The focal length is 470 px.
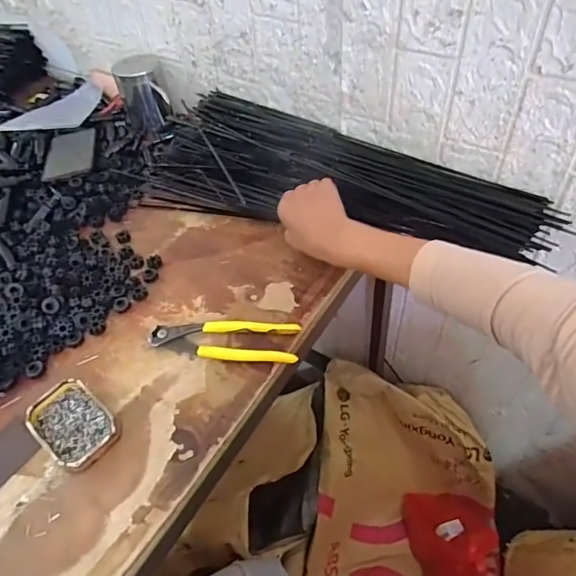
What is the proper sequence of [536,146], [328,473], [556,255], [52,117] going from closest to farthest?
[536,146] < [556,255] < [52,117] < [328,473]

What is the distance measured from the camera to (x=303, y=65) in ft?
2.06

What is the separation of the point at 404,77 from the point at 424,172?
0.12 metres

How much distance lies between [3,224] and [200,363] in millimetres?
355

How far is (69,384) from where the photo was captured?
498 mm

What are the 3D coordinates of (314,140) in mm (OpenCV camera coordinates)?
(37, -209, 647)

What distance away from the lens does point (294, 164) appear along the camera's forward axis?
0.64 meters

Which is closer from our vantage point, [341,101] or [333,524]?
[341,101]

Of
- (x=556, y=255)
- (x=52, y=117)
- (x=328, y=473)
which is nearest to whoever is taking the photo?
(x=556, y=255)

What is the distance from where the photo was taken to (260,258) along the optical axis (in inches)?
23.85

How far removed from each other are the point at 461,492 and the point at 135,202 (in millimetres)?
867

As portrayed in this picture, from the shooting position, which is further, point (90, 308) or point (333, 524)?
point (333, 524)

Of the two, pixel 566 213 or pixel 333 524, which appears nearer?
pixel 566 213

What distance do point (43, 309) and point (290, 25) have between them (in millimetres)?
470

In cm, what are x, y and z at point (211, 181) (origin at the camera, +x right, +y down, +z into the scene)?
(-10.9, -15.1, 65.8)

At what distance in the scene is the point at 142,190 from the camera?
0.70 metres

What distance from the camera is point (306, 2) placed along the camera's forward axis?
1.846 ft

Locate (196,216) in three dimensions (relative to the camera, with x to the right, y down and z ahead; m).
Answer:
(-0.131, -0.103, 0.667)

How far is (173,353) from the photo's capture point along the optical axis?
0.52 meters

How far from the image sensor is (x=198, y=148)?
0.69 metres

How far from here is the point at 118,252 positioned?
0.62m

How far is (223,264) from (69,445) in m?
0.26

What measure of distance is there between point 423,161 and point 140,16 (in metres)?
0.51
